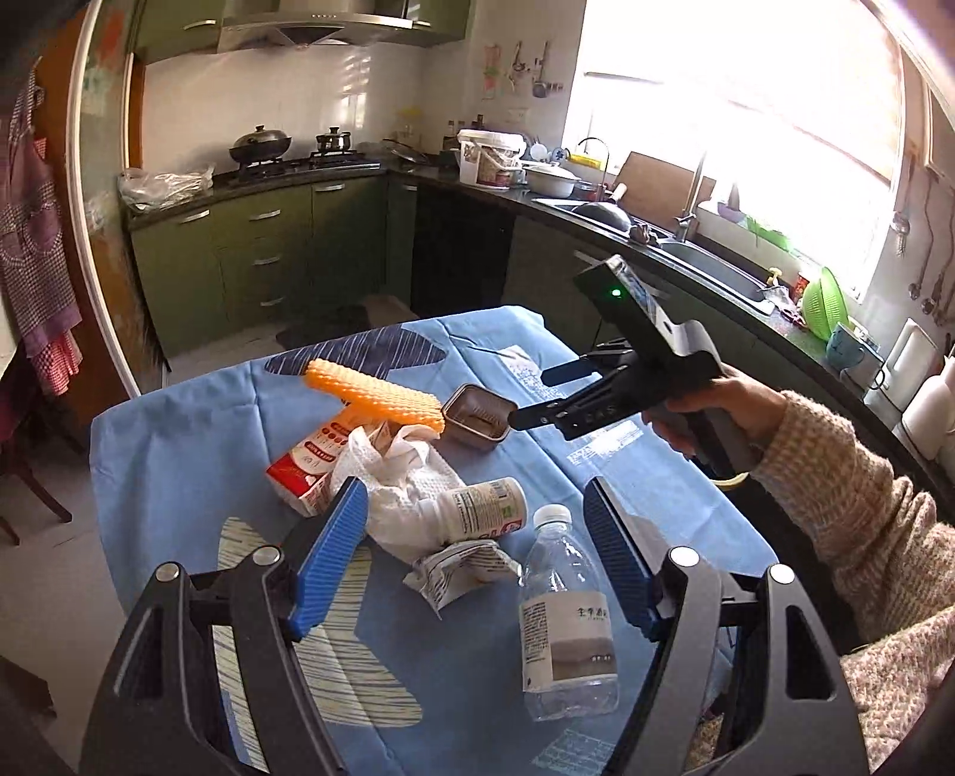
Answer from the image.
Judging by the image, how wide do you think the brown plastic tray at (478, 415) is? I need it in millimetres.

About 78 millimetres across.

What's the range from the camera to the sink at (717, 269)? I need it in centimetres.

Approximately 97.0 centimetres.

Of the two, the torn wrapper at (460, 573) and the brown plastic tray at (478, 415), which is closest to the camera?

The torn wrapper is nearer the lens.

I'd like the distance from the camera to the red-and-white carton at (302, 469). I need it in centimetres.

Looks like 28.2 centimetres.

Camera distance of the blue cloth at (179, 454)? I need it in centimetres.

Roughly 29.7 centimetres from the viewpoint.

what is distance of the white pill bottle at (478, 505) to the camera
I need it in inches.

It's roughly 10.7 inches from the lens.

